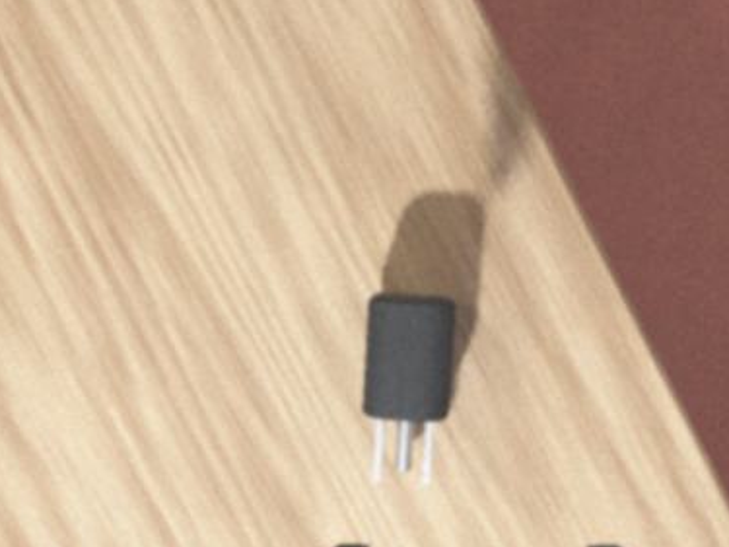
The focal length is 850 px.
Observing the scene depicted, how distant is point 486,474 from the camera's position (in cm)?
24.0

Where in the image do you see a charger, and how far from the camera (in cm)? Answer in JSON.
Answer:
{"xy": [407, 368], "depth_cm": 20.9}

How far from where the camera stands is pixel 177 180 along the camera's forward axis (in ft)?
0.801

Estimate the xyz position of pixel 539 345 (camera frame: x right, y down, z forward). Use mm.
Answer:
(49, 20, 238)

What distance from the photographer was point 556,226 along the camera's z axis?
0.775 feet

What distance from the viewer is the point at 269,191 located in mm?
242

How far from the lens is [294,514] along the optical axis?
24.4cm

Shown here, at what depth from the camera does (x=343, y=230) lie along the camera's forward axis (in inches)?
9.49

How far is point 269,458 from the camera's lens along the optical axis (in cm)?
24.4

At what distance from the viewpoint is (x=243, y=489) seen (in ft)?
0.804

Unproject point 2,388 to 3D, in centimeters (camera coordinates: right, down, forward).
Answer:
(-10.1, 3.3, 25.0)
